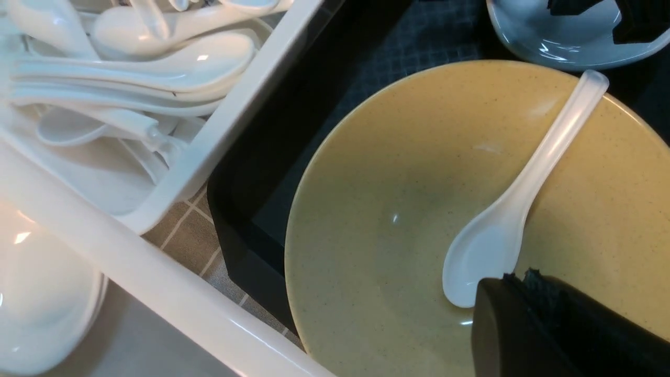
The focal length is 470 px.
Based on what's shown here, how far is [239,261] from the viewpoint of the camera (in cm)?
33.4

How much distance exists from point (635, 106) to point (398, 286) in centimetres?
21.1

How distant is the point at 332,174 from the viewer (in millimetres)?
281

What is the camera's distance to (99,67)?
0.312 m

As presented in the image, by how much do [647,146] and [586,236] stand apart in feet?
0.202

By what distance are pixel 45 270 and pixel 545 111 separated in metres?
0.367

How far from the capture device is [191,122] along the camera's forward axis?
0.319 meters

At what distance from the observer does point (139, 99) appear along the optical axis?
312 millimetres

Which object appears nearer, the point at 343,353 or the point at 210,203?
the point at 343,353

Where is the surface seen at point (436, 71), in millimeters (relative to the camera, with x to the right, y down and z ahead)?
(58, -72, 276)

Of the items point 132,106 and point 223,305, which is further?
point 132,106

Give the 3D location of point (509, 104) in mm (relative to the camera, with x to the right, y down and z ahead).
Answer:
(103, -54, 285)

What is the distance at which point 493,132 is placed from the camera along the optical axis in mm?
294

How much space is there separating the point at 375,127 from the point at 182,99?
0.129 m

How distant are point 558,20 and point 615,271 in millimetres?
182

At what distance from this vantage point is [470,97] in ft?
0.942

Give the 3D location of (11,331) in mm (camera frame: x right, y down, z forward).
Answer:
(-240, 101, 349)

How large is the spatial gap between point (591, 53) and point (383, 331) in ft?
0.782

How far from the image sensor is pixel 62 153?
0.989 feet

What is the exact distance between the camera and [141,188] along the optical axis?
0.311 m

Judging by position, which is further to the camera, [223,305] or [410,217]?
[410,217]
